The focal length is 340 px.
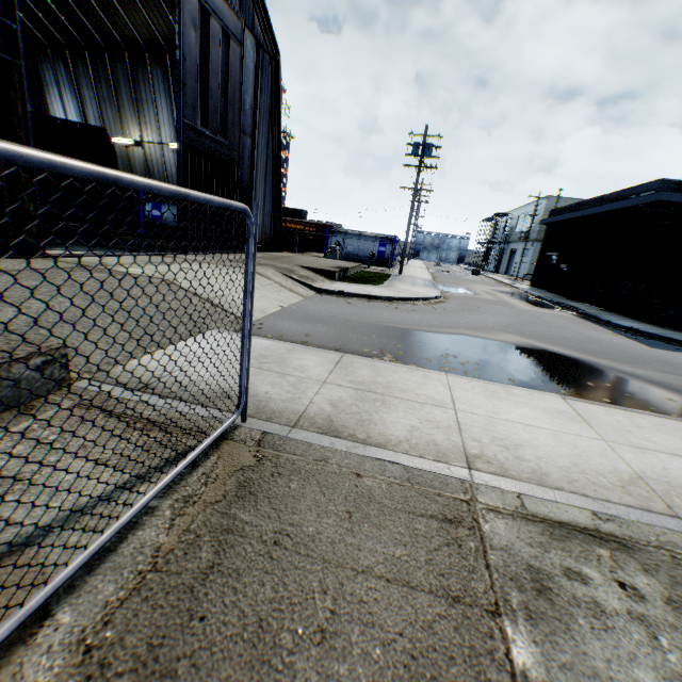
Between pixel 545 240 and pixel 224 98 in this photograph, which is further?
pixel 545 240

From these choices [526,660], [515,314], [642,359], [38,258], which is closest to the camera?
[526,660]

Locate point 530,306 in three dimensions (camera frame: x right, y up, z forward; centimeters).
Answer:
(1057, 193, 1905)

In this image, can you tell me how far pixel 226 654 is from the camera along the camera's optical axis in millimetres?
1674

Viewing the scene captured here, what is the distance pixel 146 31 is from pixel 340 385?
85.8ft

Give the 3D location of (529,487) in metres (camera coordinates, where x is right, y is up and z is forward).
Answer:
(1.79, -1.39, 3.24)

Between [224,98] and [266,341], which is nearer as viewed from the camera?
[266,341]

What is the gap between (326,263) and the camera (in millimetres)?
20109

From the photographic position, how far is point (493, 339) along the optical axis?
9961mm

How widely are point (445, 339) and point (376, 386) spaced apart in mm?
4787

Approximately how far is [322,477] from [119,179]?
2.56 m

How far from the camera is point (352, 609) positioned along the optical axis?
6.43 feet

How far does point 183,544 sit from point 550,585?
243 centimetres

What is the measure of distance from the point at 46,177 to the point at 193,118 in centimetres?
617

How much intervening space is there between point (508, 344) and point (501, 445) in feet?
21.2

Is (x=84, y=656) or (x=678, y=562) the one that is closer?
(x=84, y=656)

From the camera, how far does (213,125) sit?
15094 mm

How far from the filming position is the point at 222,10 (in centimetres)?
1427

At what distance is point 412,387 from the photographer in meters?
5.20

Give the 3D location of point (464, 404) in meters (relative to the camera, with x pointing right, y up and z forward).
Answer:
(1.75, -0.90, 4.85)

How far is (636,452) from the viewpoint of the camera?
4168 millimetres

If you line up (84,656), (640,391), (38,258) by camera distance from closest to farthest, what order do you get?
1. (84,656)
2. (640,391)
3. (38,258)

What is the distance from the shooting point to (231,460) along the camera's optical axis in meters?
3.05
